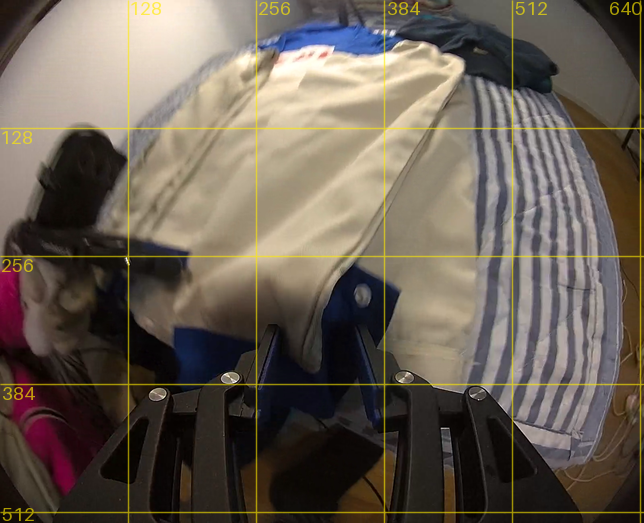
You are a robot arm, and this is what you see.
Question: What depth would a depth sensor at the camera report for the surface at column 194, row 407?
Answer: 63 mm

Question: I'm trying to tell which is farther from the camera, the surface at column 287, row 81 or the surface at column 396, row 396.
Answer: the surface at column 287, row 81

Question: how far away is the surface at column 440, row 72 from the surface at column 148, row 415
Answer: 441 mm

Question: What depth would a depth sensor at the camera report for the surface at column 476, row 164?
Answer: 205 mm

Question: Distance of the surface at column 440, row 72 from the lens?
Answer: 240 mm

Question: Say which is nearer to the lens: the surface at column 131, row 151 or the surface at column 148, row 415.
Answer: the surface at column 148, row 415

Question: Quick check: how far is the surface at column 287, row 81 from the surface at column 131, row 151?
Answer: 346 mm

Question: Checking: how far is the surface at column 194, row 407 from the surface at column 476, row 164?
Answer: 296 mm

